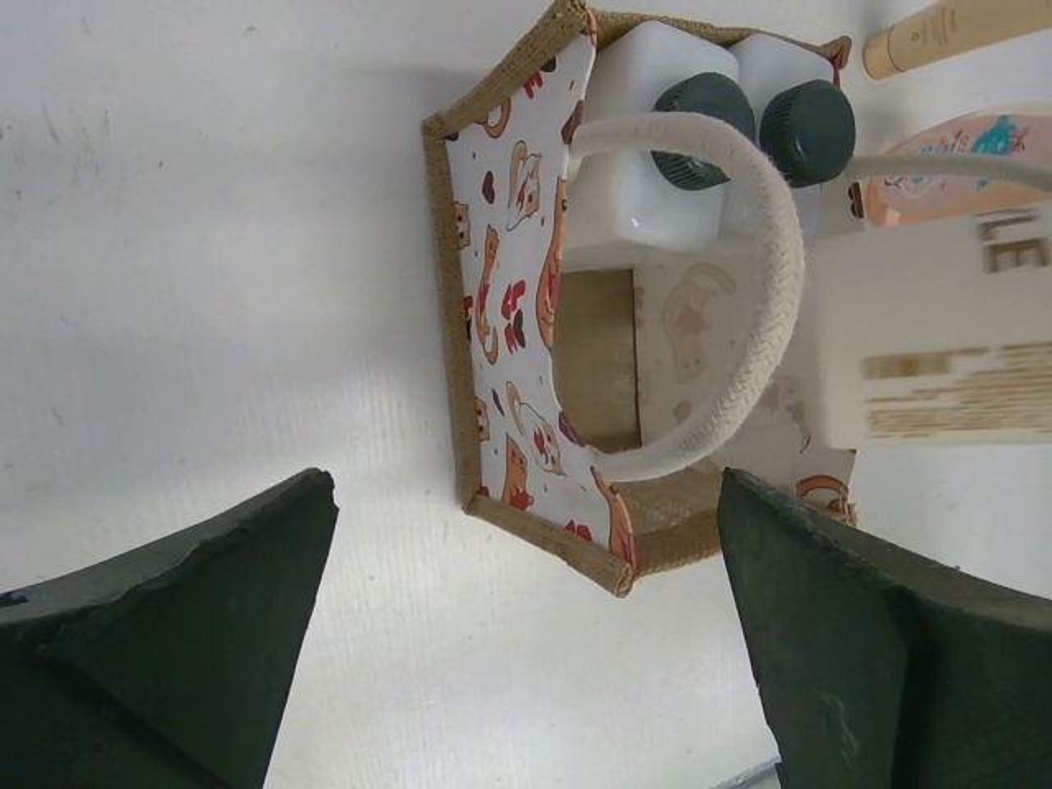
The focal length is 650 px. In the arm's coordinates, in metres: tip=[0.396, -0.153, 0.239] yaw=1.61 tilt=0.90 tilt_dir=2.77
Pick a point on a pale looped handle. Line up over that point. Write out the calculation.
Pale looped handle: at (707, 138)
Where the gripper would land: (350, 407)
Offset right in the image ≈ 0.044 m
Offset up in the image ≈ 0.080 m
Image right, in the arm's axes = (cos(yaw), sin(yaw)) = (cos(1.61), sin(1.61)) = (-0.039, 0.999)
Image up, in the arm's axes = (-sin(yaw), cos(yaw)) = (-0.999, -0.039)
Move = offset right × image right + offset up × image up = 0.044 × (-0.039, 0.999) + 0.080 × (-0.999, -0.039) = (-0.082, 0.041) m
New position = tip + move = (0.396, -0.153) + (-0.082, 0.041) = (0.314, -0.112) m
Length of the move = √((-0.082)² + 0.041²) = 0.092 m
Lined up before the move (within 0.02 m)? 0.092 ≥ 0.02, so no
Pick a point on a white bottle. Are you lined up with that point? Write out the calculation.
White bottle: at (630, 212)
Where the gripper would land: (350, 407)
Offset right in the image ≈ 0.066 m
Offset up in the image ≈ 0.076 m
Image right, in the arm's axes = (cos(yaw), sin(yaw)) = (cos(1.61), sin(1.61)) = (-0.039, 0.999)
Image up, in the arm's axes = (-sin(yaw), cos(yaw)) = (-0.999, -0.039)
Move = offset right × image right + offset up × image up = 0.066 × (-0.039, 0.999) + 0.076 × (-0.999, -0.039) = (-0.078, 0.063) m
New position = tip + move = (0.396, -0.153) + (-0.078, 0.063) = (0.318, -0.090) m
Length of the move = √((-0.078)² + 0.063²) = 0.100 m
Lined up (within 0.02 m)? 0.100 ≥ 0.02, so no
